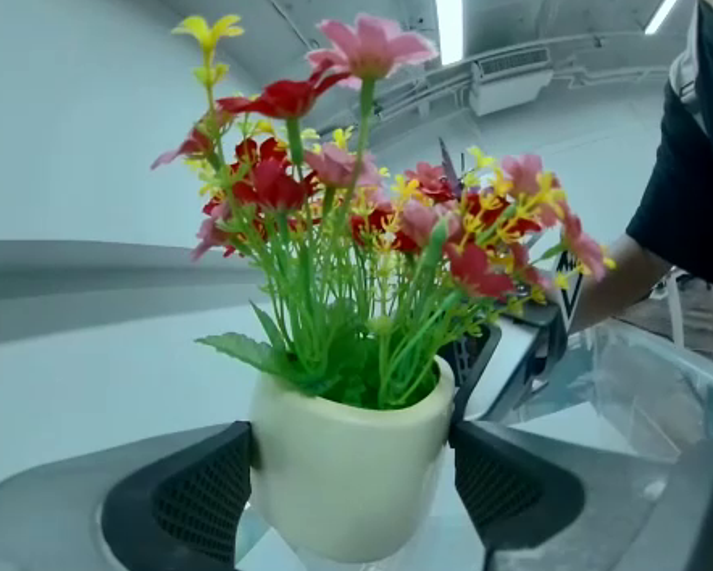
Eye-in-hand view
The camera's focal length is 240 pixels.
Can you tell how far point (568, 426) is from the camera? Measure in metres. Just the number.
0.391

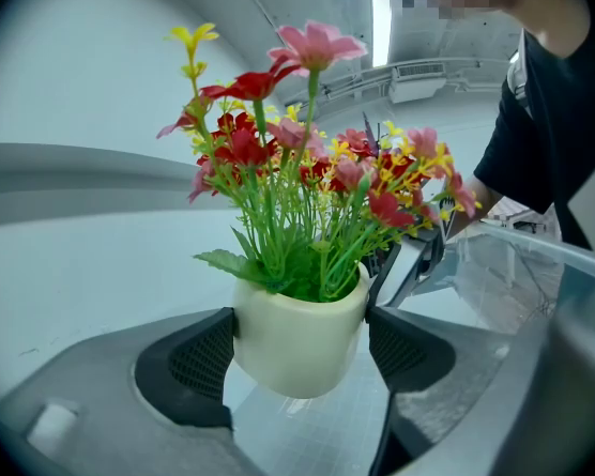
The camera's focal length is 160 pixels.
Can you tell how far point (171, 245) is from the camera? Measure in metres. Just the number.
0.609

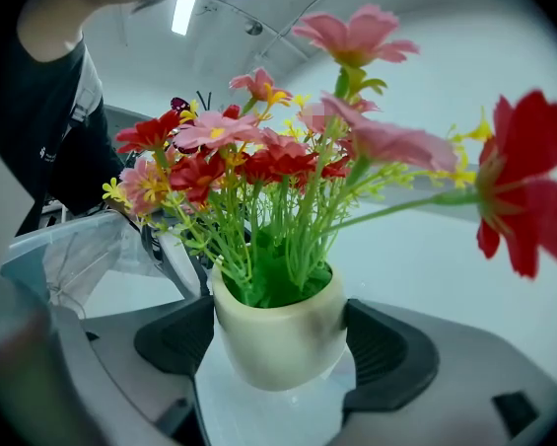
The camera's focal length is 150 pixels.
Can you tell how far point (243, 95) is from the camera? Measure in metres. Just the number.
2.256

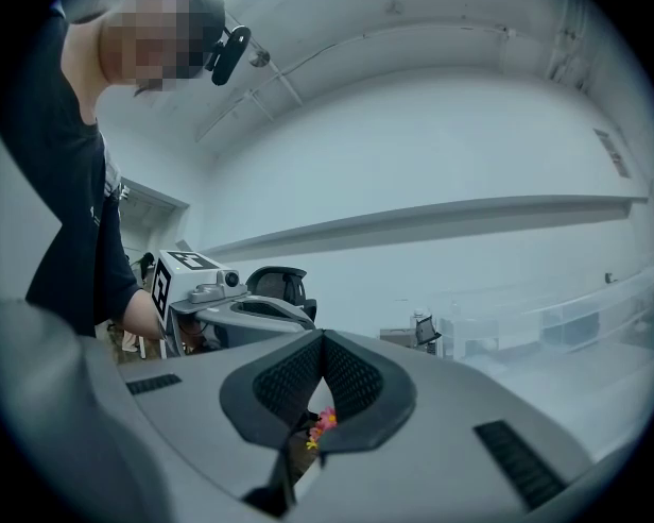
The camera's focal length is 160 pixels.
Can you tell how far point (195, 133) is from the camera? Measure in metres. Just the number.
1.626

